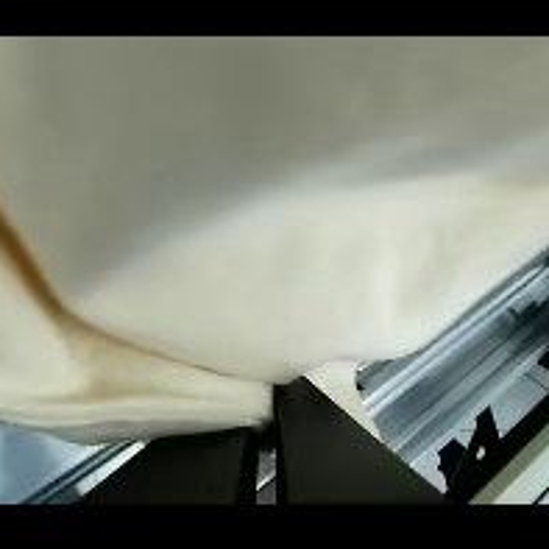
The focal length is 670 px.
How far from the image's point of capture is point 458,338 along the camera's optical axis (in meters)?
0.358

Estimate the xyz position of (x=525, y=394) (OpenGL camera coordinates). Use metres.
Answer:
(0.177, -0.085, -0.473)

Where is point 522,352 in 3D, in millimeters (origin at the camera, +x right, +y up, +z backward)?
(169, -53, -459)

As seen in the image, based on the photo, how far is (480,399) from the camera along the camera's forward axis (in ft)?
1.485

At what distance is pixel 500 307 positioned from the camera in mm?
374

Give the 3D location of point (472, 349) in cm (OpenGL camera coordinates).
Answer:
(11.4, -4.4, -38.8)

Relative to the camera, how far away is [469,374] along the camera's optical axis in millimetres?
418

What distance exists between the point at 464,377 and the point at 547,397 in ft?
0.324

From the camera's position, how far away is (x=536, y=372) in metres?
0.482

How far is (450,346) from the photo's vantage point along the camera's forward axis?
357 millimetres

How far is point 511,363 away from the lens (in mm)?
456

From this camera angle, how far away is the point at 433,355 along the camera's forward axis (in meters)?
0.347

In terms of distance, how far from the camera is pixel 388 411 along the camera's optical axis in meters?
0.348
